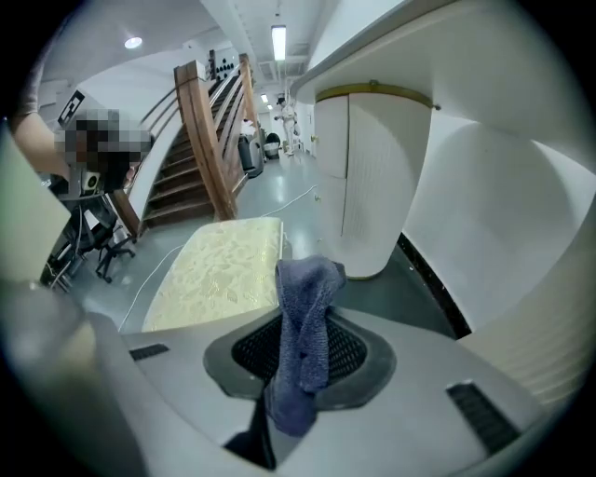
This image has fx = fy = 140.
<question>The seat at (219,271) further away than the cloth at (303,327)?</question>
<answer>Yes.</answer>
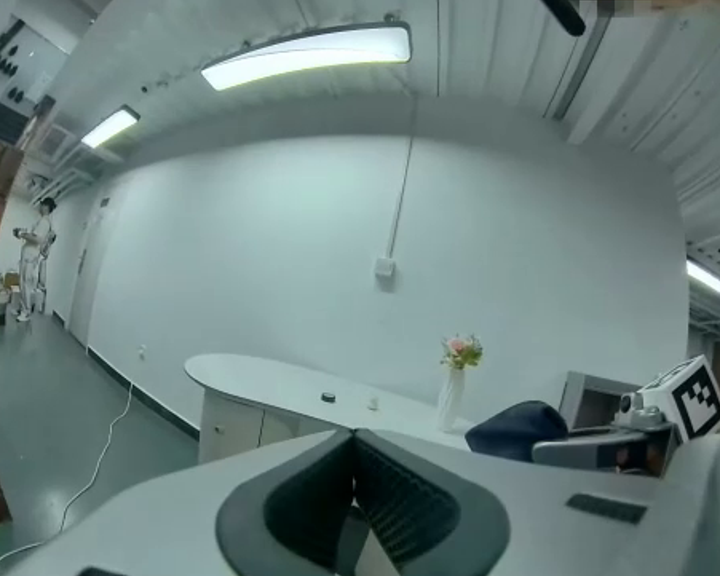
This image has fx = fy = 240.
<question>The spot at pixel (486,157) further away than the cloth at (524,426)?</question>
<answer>Yes.</answer>
